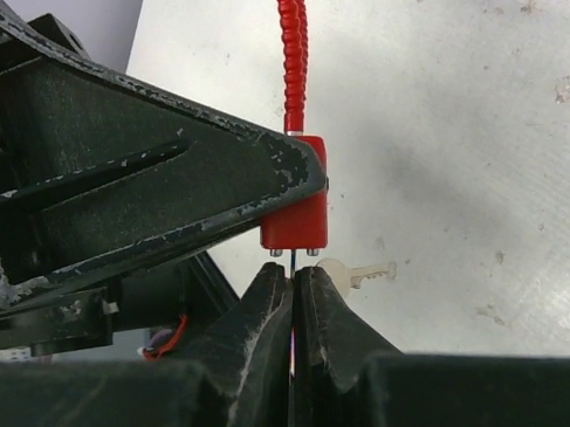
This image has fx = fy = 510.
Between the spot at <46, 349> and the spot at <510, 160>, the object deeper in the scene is the spot at <46, 349>.
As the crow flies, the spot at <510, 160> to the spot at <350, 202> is 10.0 cm.
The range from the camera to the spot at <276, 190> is 13.0 cm.
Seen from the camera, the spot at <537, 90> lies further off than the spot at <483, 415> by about 17.9 cm.
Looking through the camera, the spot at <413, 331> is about 26.0 cm away.
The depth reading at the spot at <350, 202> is 29.7 cm.
